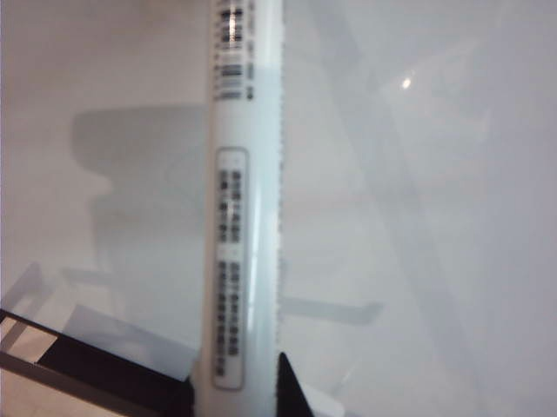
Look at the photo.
Relative to the camera, the point at (230, 291) sits at a depth of 8 centimetres.
The point at (231, 241) appears at a camera distance of 8 centimetres.
Between the point at (137, 402) and the point at (210, 358), the distance is 41 centimetres.
The distance between the lens and the point at (132, 385) is 43 centimetres.
The point at (287, 400) lies at roughly 8 centimetres from the camera.
The distance from the point at (132, 385) to the point at (230, 291) is 42 centimetres.
